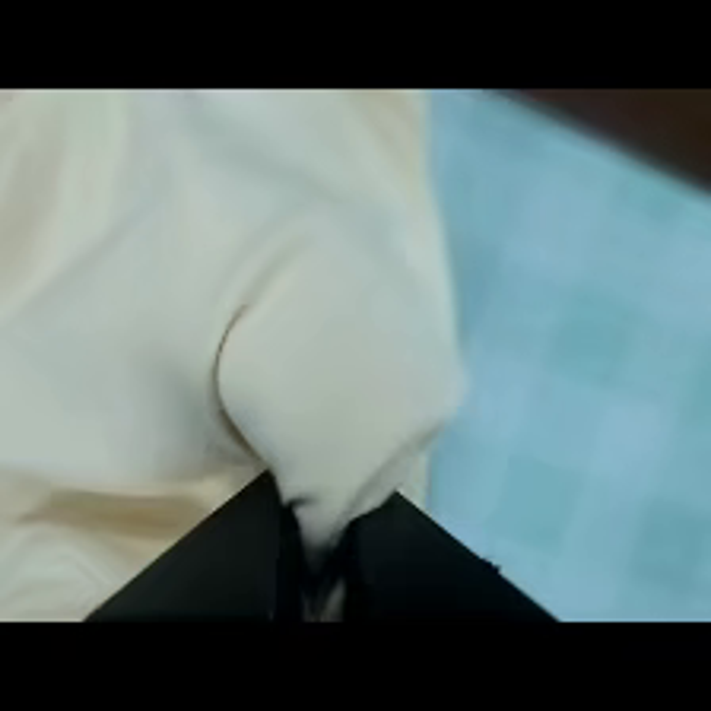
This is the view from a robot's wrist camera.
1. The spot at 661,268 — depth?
13.9 in
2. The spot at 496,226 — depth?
13.4 in
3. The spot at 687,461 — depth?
14.3 in
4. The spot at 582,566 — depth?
14.1 in
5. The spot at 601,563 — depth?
14.2 in
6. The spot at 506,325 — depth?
13.4 in
